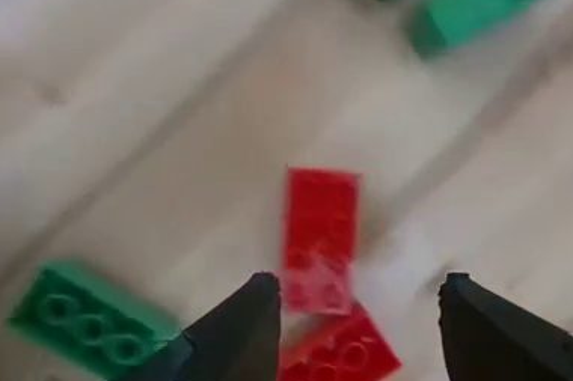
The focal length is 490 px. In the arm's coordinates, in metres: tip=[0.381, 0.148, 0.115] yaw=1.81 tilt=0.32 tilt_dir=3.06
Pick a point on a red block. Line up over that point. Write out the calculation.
Red block: pixel (323, 238)
Going straight down, the gripper lands at: (315, 240)
Offset right in the image ≈ 0.003 m
Offset up in the image ≈ 0.000 m
Image right, in the arm's axes = (cos(yaw), sin(yaw)) = (cos(1.81), sin(1.81)) = (-0.237, 0.972)
Image up, in the arm's axes = (-sin(yaw), cos(yaw)) = (-0.972, -0.237)
Move = offset right * image right + offset up * image up = 0.003 * (-0.237, 0.972) + 0.000 * (-0.972, -0.237) = (-0.001, 0.003) m
Goal = tip + move = (0.381, 0.148) + (-0.001, 0.003) = (0.380, 0.151) m
Distance to move = sqrt((-0.001)^2 + 0.003^2) = 0.003 m
Lined up before the move (within 0.02 m)? 0.003 < 0.02, so yes
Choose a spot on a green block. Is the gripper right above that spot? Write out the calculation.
Green block: pixel (77, 315)
Going straight down, the gripper lands at: (315, 240)
Offset right in the image ≈ -0.100 m
Offset up in the image ≈ -0.030 m
Image right, in the arm's axes = (cos(yaw), sin(yaw)) = (cos(1.81), sin(1.81)) = (-0.237, 0.972)
Image up, in the arm's axes = (-sin(yaw), cos(yaw)) = (-0.972, -0.237)
Move = offset right * image right + offset up * image up = -0.100 * (-0.237, 0.972) + (-0.030) * (-0.972, -0.237) = (0.053, -0.090) m
Goal = tip + move = (0.381, 0.148) + (0.053, -0.090) = (0.434, 0.058) m
Distance to move = sqrt(0.053^2 + (-0.090)^2) = 0.104 m
Lined up (within 0.02 m)? 0.104 >= 0.02, so no
